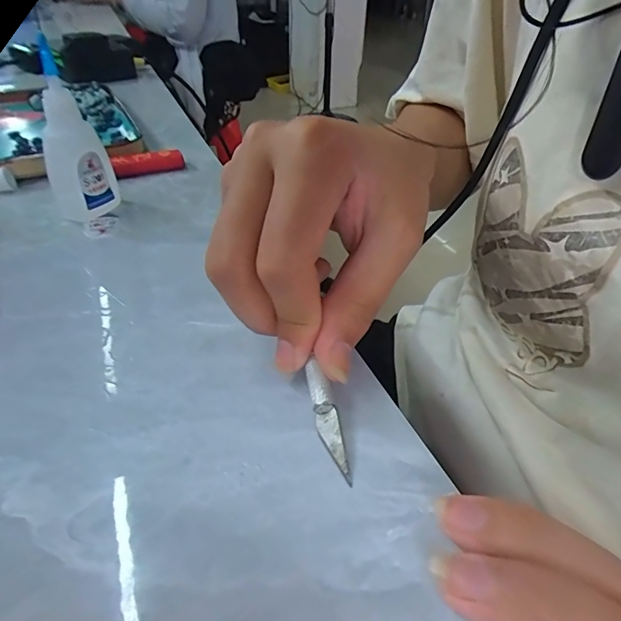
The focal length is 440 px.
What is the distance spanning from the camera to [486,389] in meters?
0.274

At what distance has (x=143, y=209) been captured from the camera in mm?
254

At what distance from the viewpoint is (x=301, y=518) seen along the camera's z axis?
118 millimetres

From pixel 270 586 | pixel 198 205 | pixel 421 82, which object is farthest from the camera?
pixel 421 82

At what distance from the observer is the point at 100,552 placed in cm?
11.1

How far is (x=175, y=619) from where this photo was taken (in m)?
0.101

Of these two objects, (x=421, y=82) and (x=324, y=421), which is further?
(x=421, y=82)

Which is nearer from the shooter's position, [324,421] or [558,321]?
[324,421]

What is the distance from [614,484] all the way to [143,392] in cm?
23.8

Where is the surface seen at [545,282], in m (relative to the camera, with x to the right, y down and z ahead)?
(0.113, -0.014, 0.212)

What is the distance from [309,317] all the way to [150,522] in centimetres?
7.3

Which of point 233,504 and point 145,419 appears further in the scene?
point 145,419

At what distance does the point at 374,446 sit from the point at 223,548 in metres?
0.052

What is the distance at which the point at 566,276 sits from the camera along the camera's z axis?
197 millimetres

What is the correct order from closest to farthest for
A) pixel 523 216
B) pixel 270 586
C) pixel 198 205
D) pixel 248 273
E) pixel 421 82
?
pixel 270 586 < pixel 248 273 < pixel 523 216 < pixel 198 205 < pixel 421 82

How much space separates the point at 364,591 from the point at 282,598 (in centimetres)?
2.0

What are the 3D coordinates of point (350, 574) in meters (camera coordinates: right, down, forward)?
(0.010, 0.065, 0.108)

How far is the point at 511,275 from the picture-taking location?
23.5 cm

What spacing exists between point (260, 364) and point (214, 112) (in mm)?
1378

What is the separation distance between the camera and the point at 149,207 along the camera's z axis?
0.257m

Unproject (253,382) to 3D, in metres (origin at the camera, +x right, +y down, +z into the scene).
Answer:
(-0.020, 0.026, 0.156)

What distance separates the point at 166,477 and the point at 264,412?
36mm

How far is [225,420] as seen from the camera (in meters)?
0.144
